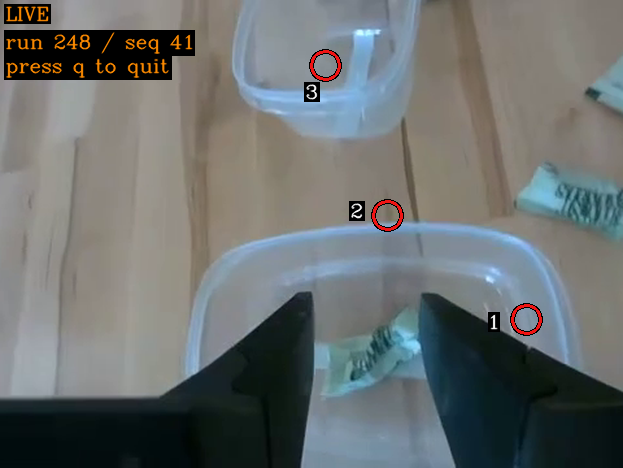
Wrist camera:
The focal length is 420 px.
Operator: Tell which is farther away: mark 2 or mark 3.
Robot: Mark 3.
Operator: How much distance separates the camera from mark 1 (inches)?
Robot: 6.9 in.
